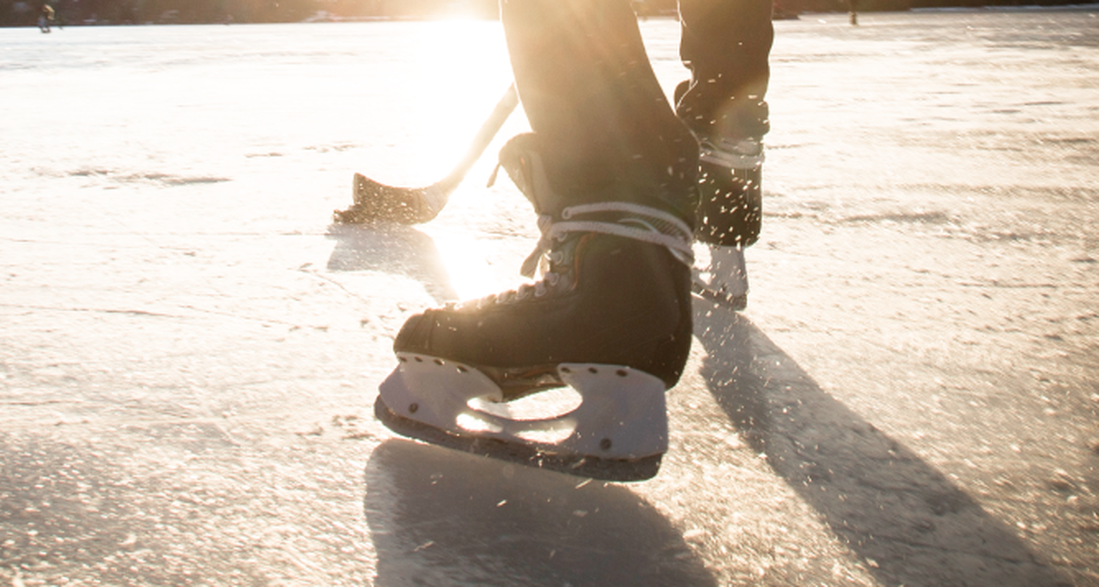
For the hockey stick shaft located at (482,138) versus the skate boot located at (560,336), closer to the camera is the skate boot.
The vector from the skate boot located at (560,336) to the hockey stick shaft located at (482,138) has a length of 1.24 m.
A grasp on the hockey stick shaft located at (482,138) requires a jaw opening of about 0.03 m.
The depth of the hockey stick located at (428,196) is 2.61 m.
